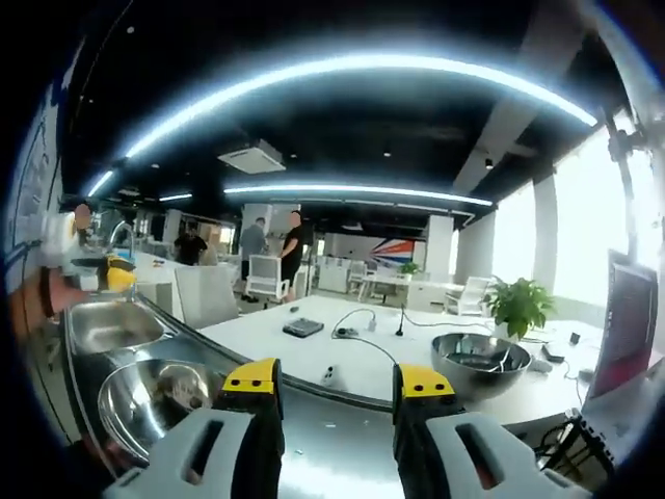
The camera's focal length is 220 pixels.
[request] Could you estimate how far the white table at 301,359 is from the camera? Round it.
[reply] It's roughly 60 centimetres from the lens.
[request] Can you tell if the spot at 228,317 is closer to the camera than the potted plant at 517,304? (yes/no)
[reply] no
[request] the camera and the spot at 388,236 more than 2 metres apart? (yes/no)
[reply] yes
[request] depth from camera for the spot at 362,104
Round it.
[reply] Roughly 227 centimetres.
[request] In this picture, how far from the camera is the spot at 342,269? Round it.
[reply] The depth is 535 centimetres.
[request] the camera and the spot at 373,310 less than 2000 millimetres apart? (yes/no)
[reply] yes
